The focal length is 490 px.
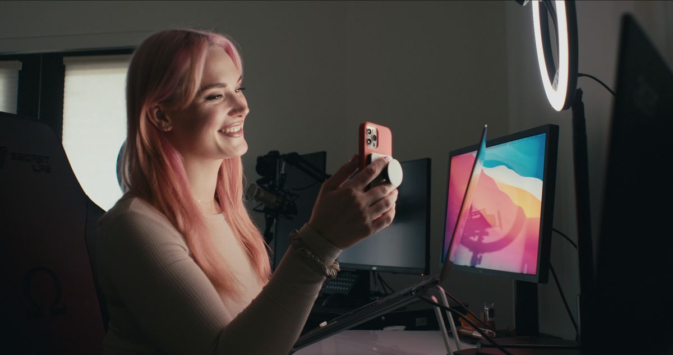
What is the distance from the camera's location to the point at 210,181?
1063mm

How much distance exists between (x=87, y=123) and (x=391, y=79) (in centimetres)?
180

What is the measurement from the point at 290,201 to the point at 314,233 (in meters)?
1.25

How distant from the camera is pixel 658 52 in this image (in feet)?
1.23

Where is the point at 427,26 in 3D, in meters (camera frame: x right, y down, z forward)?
(0.41, -0.68, 2.20)

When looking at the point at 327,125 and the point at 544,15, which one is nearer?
the point at 544,15

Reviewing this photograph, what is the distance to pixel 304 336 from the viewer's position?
789 mm

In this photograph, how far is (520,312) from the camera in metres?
1.13

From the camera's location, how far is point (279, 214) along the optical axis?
1.99m

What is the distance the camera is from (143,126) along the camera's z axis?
3.06 feet

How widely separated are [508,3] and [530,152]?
3.98 ft

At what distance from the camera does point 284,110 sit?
2461 millimetres

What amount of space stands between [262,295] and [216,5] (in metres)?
2.22

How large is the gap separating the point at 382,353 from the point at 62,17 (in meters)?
2.62

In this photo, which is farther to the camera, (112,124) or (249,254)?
(112,124)

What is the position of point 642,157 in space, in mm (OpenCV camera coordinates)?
(224, -14, 357)

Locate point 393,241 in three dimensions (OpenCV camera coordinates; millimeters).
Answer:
(184, 207, 1578)

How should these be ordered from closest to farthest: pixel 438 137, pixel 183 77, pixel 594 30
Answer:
pixel 183 77 → pixel 594 30 → pixel 438 137

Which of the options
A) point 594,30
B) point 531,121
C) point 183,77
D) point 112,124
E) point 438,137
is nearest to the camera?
point 183,77

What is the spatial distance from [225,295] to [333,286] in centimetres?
92

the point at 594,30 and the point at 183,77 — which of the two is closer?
the point at 183,77

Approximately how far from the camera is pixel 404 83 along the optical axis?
7.24 ft

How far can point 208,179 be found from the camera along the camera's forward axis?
1058mm
